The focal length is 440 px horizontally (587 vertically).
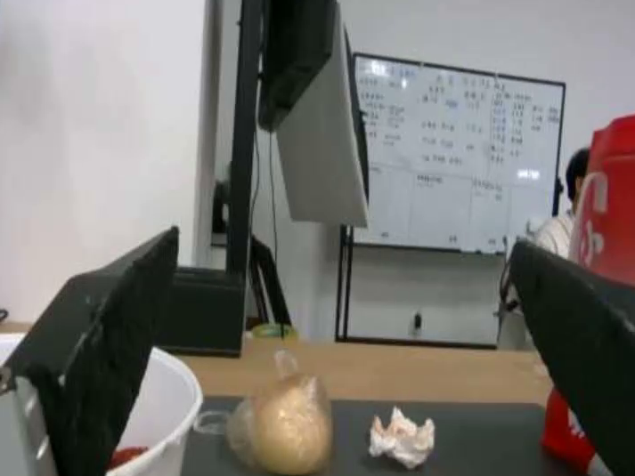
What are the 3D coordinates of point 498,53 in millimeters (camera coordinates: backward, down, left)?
(-3218, -1012, -1324)

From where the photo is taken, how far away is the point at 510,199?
3.24 m

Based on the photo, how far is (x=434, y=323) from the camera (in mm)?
3357

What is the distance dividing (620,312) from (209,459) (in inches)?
15.66

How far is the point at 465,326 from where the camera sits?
3.41 metres

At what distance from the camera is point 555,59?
3282 millimetres

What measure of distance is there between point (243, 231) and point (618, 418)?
892mm

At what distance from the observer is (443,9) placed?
3.15 m

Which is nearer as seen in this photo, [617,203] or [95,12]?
[617,203]

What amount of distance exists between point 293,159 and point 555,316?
2.00 metres

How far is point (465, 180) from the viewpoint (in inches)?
124.59

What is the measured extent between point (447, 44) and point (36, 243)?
299.4 centimetres

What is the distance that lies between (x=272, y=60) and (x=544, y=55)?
9.944ft

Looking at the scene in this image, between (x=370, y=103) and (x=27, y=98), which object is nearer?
(x=27, y=98)

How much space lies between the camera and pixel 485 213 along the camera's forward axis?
3212 millimetres

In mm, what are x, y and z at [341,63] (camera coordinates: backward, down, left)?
(-1734, -518, -95)

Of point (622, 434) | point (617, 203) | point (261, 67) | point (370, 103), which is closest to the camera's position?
point (622, 434)

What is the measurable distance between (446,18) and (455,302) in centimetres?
157.9

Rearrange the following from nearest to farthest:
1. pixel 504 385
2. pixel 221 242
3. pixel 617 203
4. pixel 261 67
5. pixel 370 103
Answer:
pixel 617 203
pixel 504 385
pixel 261 67
pixel 221 242
pixel 370 103

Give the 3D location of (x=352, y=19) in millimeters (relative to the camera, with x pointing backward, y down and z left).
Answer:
(-3049, -1142, -241)

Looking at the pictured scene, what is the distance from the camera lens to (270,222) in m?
3.04

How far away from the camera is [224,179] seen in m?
2.86

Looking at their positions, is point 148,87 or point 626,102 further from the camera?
point 626,102
